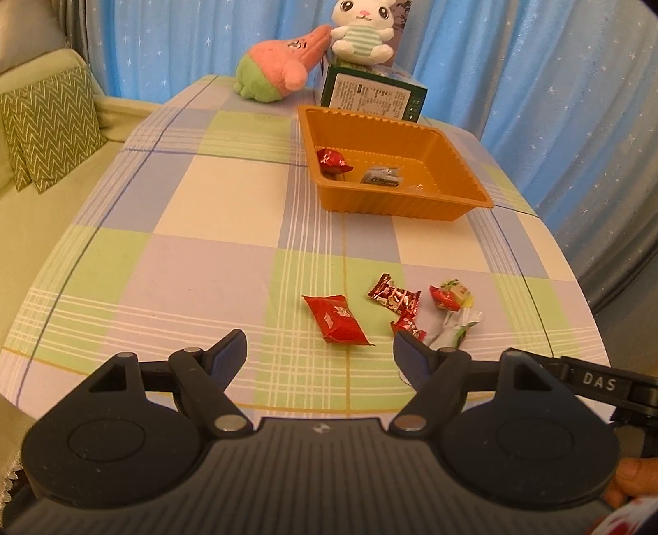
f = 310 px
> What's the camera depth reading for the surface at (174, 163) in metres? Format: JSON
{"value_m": 0.398}
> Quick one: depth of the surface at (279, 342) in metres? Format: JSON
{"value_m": 0.264}
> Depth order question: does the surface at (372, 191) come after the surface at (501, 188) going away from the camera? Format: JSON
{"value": false}
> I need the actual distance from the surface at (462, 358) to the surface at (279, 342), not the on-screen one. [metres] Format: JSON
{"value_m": 0.198}
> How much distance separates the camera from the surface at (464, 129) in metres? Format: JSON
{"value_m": 0.792}
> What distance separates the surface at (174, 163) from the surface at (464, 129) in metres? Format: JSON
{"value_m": 0.798}
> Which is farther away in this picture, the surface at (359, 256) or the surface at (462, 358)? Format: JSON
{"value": "surface at (359, 256)"}
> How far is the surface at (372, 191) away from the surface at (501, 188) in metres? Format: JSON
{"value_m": 0.404}
